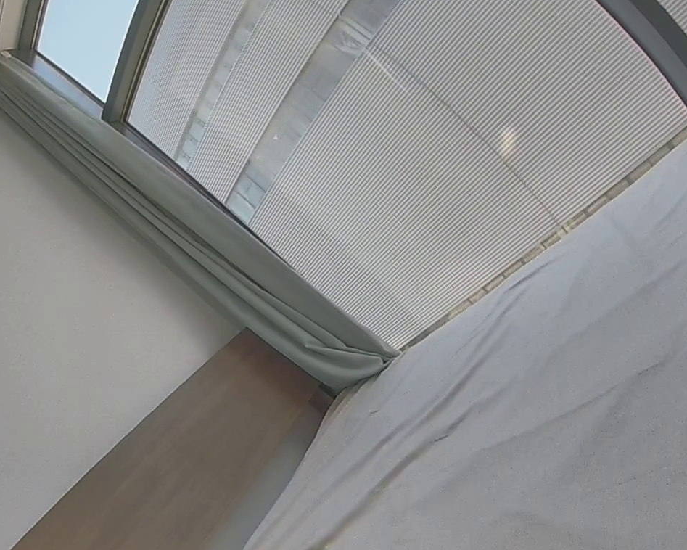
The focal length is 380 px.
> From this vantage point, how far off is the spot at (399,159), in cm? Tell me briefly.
126 centimeters from the camera.
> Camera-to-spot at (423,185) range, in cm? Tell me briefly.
Around 126 centimeters.
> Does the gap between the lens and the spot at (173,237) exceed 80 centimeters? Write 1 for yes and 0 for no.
1
